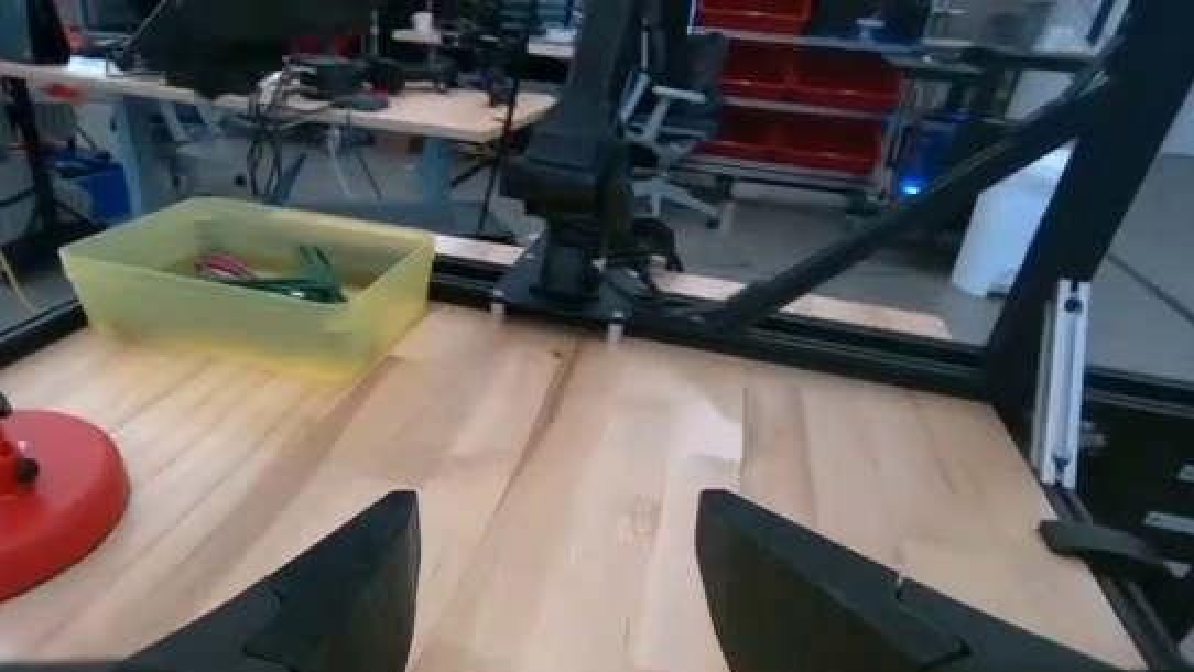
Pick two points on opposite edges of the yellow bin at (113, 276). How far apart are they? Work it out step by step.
True span ≈ 28.6 cm
Opposite edges: (62, 253), (422, 313)
Span in the image = √((422 - 62)² + (313 - 253)²) = 365 px
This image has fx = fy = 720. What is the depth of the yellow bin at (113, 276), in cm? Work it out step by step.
Distance from the camera = focal length · true span / span in the image = 720 · 28.6 / 365 = 56.4 cm
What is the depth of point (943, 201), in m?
0.52
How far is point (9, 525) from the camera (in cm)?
34.2
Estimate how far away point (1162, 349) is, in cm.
272.5
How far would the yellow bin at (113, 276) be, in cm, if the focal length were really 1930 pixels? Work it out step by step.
Distance from the camera = focal length · true span / span in the image = 1930 · 28.6 / 365 = 151.2 cm
